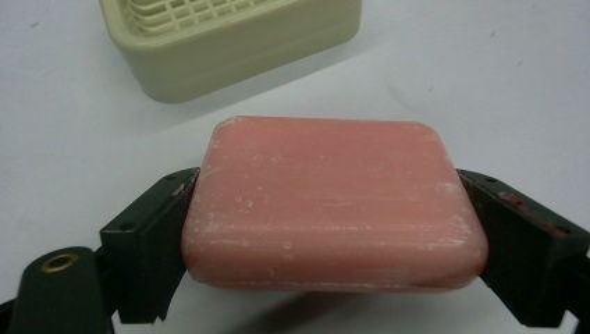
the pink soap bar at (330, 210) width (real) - 7.0cm
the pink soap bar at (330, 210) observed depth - 7.2cm
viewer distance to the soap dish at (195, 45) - 12.7cm
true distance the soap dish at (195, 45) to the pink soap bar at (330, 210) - 9.7cm
